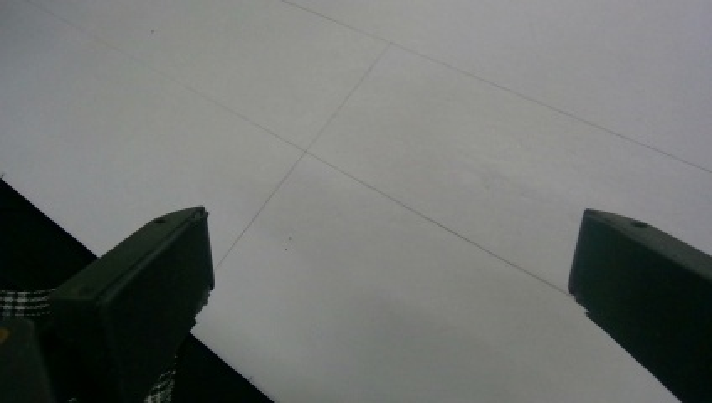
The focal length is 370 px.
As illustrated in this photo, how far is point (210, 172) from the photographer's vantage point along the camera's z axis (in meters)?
0.209

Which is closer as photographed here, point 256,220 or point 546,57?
point 256,220

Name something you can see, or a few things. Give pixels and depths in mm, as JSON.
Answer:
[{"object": "white tabletop", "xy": [403, 158], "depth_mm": 200}]

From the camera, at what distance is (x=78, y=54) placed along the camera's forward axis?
0.257 metres

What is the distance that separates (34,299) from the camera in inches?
7.61

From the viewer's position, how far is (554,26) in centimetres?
22.6

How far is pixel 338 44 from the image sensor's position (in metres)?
0.237

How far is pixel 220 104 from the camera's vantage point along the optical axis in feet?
0.744

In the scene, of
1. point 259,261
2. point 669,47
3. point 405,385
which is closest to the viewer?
point 405,385

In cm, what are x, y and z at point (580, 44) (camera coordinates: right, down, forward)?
(13.6, -9.5, 21.8)

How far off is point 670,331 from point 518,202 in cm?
12.2

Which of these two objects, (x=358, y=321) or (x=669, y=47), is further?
(x=669, y=47)

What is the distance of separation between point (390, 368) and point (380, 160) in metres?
0.105

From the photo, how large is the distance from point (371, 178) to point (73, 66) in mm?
229

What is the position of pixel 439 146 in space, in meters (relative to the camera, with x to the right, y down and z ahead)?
(0.046, -0.030, 0.201)

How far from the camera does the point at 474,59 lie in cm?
22.2

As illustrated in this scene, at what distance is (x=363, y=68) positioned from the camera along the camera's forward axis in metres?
0.227

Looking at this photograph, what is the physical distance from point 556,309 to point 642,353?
9.9 centimetres
